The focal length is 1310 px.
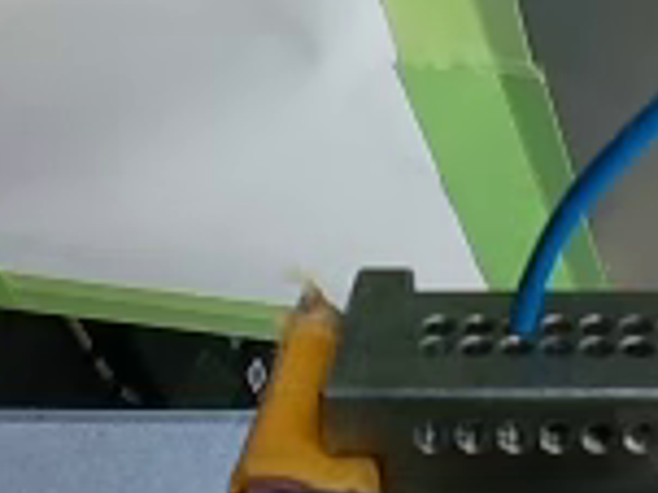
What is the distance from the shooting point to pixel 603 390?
11.2cm

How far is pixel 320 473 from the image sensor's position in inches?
4.61

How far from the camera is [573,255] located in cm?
38.7

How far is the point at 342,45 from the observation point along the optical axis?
0.366 m

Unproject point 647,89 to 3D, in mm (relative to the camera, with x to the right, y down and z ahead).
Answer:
(81, -40, 327)

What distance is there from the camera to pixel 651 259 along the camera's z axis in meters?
0.379

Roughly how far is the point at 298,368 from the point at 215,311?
0.395 meters

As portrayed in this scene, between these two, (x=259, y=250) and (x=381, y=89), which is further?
(x=259, y=250)

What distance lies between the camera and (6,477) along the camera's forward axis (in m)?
0.561

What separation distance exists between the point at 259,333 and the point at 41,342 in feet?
1.471

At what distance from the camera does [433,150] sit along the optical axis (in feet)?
1.258

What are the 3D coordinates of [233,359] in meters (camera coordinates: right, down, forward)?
(-0.067, 0.080, 0.963)

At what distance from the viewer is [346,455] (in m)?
0.119

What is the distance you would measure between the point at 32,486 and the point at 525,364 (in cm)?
46.8

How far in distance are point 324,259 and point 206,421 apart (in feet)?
0.291

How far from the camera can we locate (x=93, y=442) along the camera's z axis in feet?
1.746

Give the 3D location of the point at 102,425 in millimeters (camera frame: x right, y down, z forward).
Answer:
(-85, 68, 526)

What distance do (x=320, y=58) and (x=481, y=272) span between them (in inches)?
3.65

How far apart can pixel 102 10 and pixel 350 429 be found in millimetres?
317
